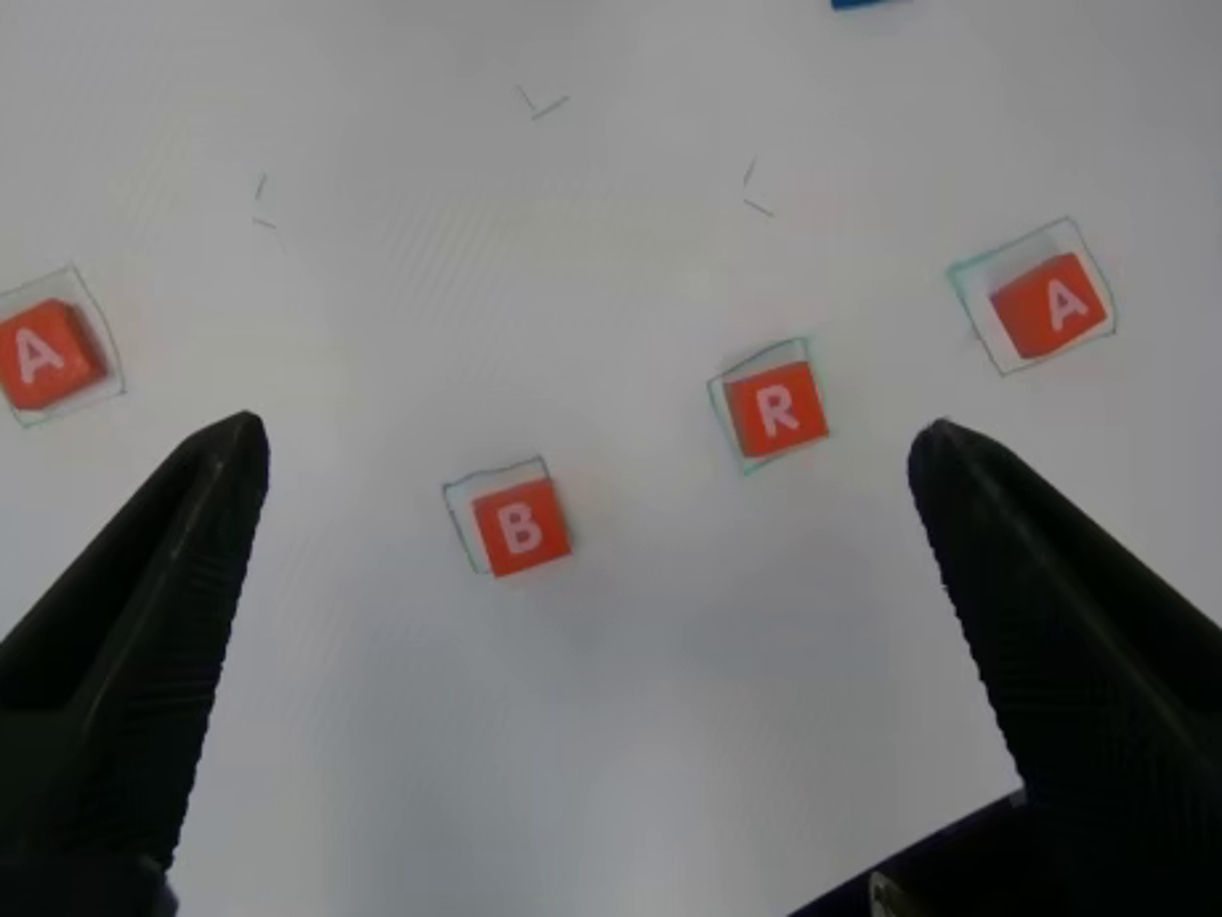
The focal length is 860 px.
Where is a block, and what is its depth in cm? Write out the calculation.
Location: (38, 349)
Endpoints: (20, 311), (63, 397)
Size in the image = sqrt((63 - 20)^2 + (397 - 311)^2) = 96 px
Real size ≈ 3.3 cm
Distance from the camera = focal length * real size / size in the image = 860 * 3.3 / 96 = 29.6 cm
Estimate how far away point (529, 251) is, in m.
0.322
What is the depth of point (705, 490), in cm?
33.1
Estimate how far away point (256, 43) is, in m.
0.312
